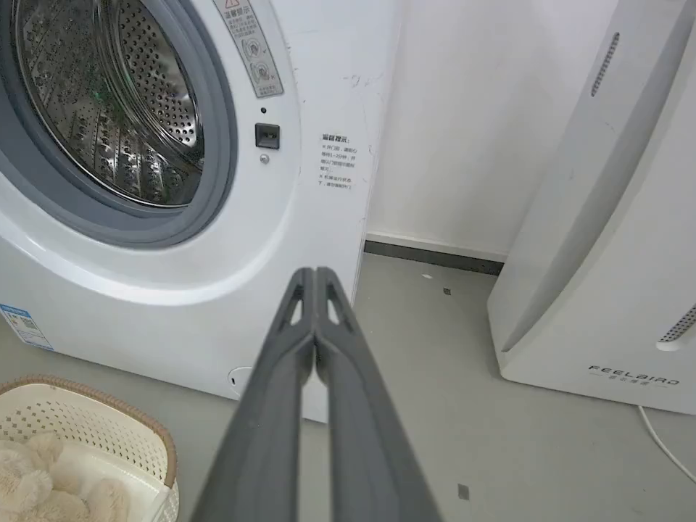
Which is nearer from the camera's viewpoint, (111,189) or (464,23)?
(111,189)

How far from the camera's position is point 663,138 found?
41.7cm

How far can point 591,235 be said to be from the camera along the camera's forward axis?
53.7 cm

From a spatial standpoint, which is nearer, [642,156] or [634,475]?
[642,156]

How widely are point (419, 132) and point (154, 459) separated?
2.533ft

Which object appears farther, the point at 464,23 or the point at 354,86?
the point at 464,23

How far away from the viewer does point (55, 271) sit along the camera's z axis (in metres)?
0.458

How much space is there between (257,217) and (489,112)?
1.974 ft

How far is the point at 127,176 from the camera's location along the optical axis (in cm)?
48.3

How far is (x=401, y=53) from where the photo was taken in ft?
2.351

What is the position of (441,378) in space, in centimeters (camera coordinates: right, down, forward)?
(18.0, 22.9, 71.7)

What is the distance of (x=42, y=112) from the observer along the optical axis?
0.434 metres

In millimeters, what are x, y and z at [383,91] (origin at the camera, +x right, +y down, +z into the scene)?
(26, -128, 271)

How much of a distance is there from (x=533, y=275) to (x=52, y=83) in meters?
0.785

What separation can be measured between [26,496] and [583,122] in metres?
0.855

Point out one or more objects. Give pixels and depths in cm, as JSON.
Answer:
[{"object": "basket", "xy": [93, 428], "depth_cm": 47.0}, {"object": "plain white wall", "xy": [454, 130], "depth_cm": 79.1}]

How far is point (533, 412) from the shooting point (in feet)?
2.228

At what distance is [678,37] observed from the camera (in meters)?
0.382
